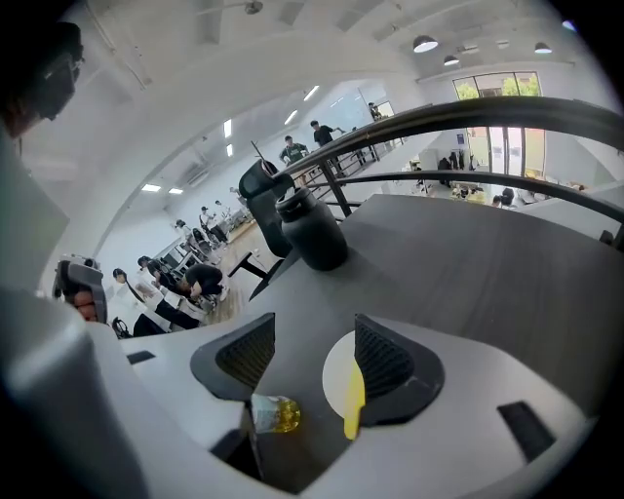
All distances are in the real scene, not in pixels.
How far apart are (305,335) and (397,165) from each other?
11.994 feet

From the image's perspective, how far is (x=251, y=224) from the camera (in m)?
1.476

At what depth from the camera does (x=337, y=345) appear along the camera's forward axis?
0.243 m

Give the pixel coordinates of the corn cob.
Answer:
(352, 407)

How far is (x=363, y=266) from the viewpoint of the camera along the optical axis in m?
0.359

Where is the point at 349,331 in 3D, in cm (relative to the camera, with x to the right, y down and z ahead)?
(6.9, 16.1, 26.1)

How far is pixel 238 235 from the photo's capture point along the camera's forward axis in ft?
4.780

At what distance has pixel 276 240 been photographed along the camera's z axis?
103.6 cm

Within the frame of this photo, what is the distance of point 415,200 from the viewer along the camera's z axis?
1.392 ft

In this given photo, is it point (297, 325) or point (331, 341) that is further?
point (297, 325)

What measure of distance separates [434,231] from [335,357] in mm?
363

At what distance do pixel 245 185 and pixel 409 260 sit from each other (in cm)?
100.9

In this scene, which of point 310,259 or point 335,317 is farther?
point 310,259

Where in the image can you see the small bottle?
[273,414]

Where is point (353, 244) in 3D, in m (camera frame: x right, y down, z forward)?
(0.119, -0.015, 0.436)

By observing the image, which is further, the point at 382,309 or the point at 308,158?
the point at 308,158

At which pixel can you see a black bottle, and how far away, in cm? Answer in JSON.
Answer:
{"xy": [309, 234], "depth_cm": 34.1}

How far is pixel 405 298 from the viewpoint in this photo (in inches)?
9.79

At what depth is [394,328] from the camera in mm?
67

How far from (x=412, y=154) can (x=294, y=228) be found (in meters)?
4.032
